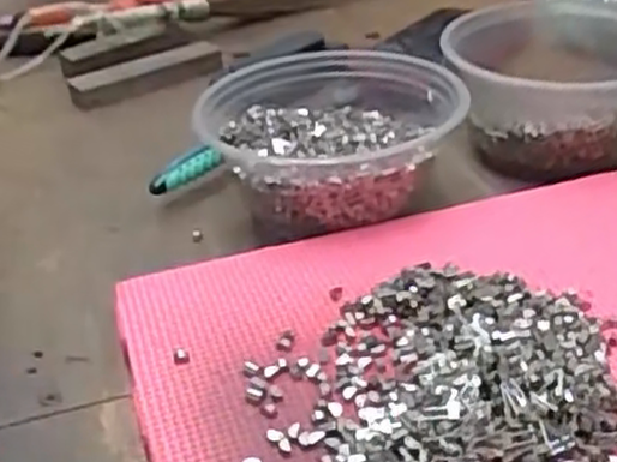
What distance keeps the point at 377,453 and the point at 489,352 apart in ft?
0.209

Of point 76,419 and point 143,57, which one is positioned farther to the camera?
point 143,57

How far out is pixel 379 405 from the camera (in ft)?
1.071

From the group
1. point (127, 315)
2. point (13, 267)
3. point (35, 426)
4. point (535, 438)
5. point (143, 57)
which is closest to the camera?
point (535, 438)

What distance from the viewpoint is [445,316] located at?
36.5 centimetres

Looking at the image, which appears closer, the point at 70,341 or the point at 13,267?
the point at 70,341

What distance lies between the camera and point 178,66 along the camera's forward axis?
663mm

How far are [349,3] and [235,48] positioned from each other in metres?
0.153

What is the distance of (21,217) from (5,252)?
0.190ft

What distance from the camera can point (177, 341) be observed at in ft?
1.224

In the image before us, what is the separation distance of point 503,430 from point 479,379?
2.5 cm

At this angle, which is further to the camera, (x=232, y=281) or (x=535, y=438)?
(x=232, y=281)

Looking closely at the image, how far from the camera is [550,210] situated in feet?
1.508

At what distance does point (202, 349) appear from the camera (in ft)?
1.202

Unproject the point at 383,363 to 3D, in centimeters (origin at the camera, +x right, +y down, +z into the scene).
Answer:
(2.9, 5.1, 35.2)

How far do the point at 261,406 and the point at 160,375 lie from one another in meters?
0.047

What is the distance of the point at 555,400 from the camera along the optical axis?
0.314 m

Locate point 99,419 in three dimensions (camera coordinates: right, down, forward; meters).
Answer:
(-0.083, 0.075, 0.361)

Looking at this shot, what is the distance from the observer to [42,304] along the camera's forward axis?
436mm

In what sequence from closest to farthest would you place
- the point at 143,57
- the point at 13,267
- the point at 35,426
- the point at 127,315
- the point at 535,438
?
the point at 535,438
the point at 35,426
the point at 127,315
the point at 13,267
the point at 143,57

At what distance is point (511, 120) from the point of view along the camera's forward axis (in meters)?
0.494

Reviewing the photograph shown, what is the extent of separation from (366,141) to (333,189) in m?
0.049

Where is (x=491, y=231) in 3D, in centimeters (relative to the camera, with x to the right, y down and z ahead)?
(9.1, 0.0, 44.9)
